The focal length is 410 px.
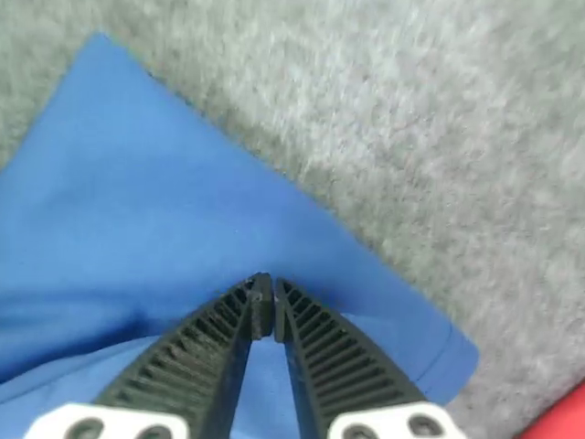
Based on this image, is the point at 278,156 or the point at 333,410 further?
the point at 278,156

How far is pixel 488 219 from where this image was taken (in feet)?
0.527

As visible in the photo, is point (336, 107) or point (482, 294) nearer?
point (336, 107)

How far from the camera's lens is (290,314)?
4.37 inches

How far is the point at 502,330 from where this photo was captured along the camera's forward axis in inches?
6.96

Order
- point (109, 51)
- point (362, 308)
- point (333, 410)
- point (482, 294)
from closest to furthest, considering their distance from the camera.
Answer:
point (333, 410), point (109, 51), point (362, 308), point (482, 294)

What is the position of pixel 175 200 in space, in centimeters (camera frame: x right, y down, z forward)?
(-3.8, -0.6, 12.6)

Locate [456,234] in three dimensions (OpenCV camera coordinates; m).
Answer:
(0.061, 0.006, 0.162)

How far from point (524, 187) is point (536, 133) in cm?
2.0

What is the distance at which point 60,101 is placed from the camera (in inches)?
4.62

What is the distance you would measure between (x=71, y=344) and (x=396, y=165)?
124mm

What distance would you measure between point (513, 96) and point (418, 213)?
0.052m

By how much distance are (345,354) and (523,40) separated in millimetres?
122

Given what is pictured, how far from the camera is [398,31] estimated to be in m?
0.138

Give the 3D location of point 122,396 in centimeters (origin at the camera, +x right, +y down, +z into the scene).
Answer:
(-3.5, 3.4, 8.0)

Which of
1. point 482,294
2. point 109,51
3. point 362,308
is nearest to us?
point 109,51

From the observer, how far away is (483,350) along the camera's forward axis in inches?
7.07

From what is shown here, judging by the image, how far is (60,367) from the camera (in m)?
0.128

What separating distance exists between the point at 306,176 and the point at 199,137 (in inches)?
1.68

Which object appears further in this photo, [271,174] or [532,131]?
[532,131]

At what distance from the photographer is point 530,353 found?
0.181 metres

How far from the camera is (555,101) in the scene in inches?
5.83

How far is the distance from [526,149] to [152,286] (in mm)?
140
